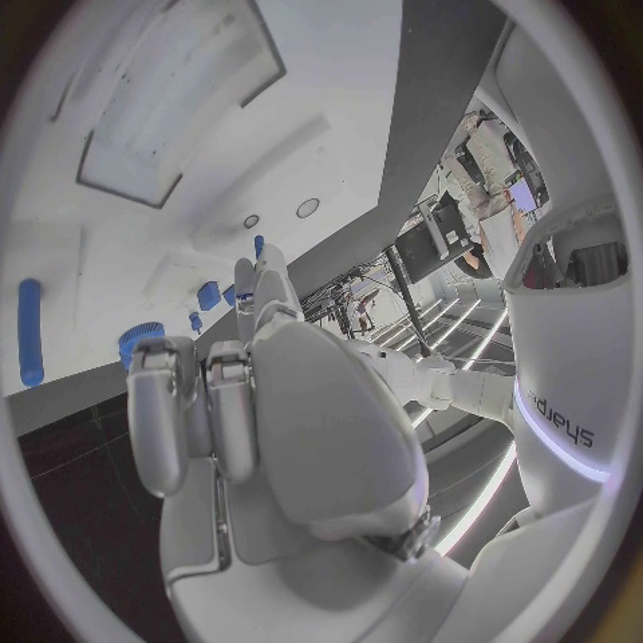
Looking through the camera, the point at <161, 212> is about 7.1 cm away.
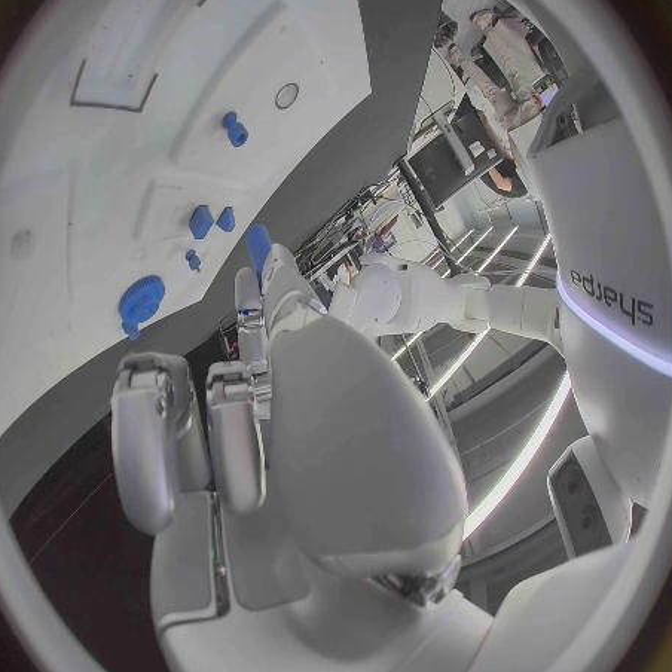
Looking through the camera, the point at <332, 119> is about 18.2 cm away.
